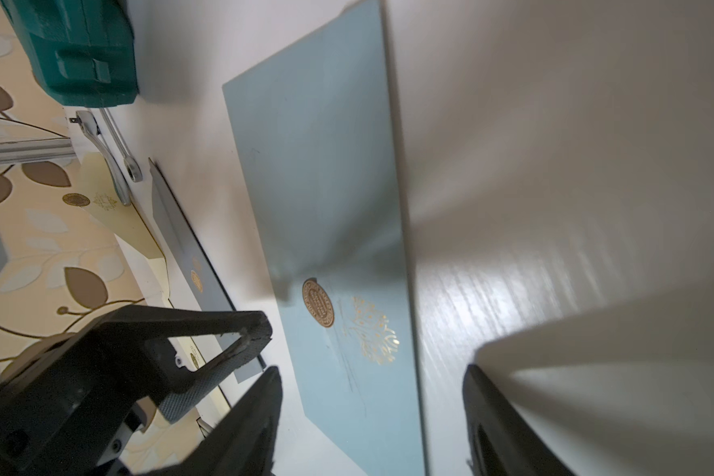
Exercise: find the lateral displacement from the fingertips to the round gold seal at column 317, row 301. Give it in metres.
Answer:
left by 0.030 m
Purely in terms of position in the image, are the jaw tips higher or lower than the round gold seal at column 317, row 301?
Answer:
lower
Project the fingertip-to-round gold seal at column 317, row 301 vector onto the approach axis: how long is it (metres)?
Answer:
0.057 m
